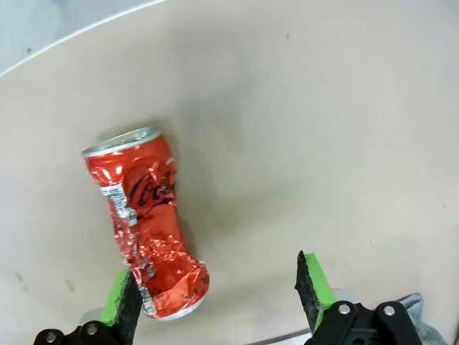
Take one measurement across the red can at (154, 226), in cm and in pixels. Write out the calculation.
Actual size ≈ 12.9 cm
Endpoints: (120, 136), (187, 312)
Apparent size = √((187 - 120)² + (312 - 136)²) = 188 px
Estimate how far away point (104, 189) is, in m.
0.178
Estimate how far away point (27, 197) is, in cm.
21.0
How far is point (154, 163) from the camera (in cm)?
18.3
